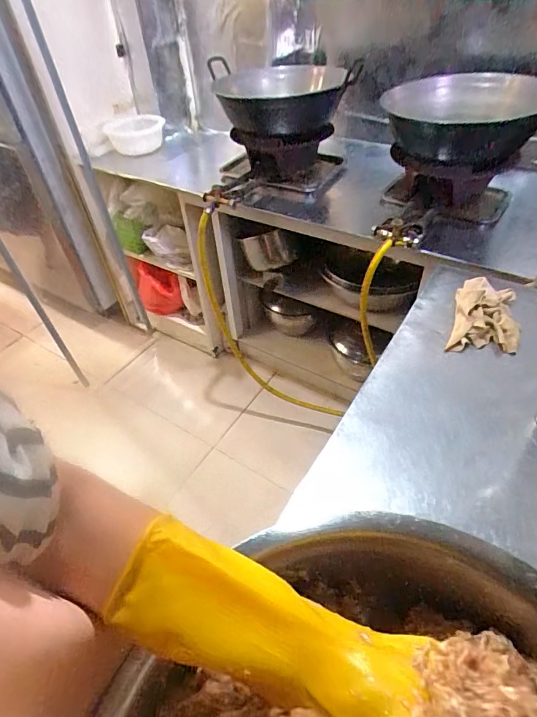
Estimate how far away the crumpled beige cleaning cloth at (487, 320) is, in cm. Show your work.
Edge pixels: (480, 277), (480, 348)
True size ≈ 13.0 cm
Size in the image = 348 - 277 = 71 px
Focal length ≈ 410 px
Distance from the camera = focal length × true size / size in the image = 410 × 13.0 / 71 = 75.1 cm
